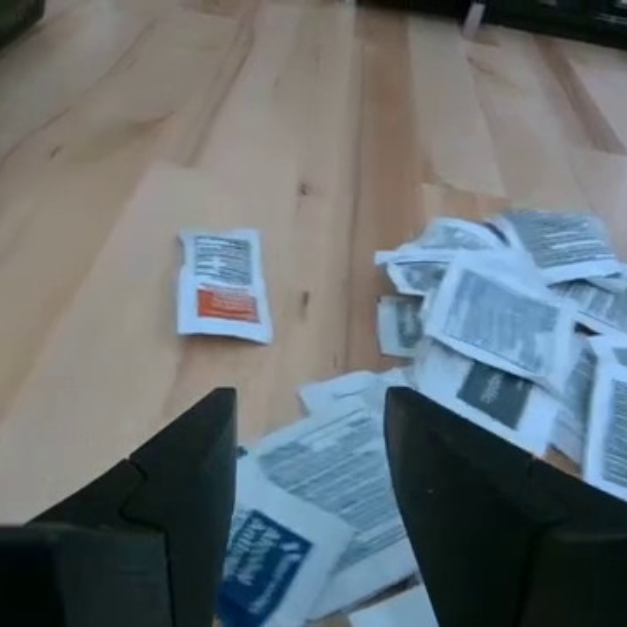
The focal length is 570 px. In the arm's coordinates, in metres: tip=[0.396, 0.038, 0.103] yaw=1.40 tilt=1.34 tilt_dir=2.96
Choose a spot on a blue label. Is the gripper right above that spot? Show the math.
Blue label: pixel (269, 549)
Spot straight below the gripper: (290, 566)
Error right in the image ≈ -0.006 m
Error up in the image ≈ 0.003 m
Image right, in the arm's axes = (cos(yaw), sin(yaw)) = (cos(1.40), sin(1.40)) = (0.170, 0.985)
Image up, in the arm's axes = (-sin(yaw), cos(yaw)) = (-0.985, 0.170)
Move = error right × image right + error up × image up = -0.006 × (0.170, 0.985) + 0.003 × (-0.985, 0.170) = (-0.004, -0.005) m
Target = tip + move = (0.396, 0.038) + (-0.004, -0.005) = (0.392, 0.033) m
Length of the move = √((-0.004)² + (-0.005)²) = 0.006 m
Lined up (within 0.02 m)? 0.006 < 0.02, so yes
